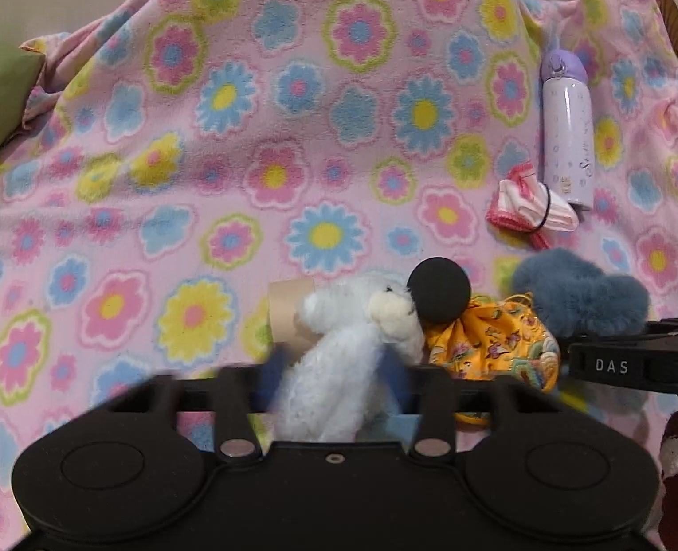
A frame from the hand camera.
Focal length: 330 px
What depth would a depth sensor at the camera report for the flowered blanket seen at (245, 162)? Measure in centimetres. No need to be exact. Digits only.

28

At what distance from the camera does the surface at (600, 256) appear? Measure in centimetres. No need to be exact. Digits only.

26

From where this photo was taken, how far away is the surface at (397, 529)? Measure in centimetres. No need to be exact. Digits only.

4

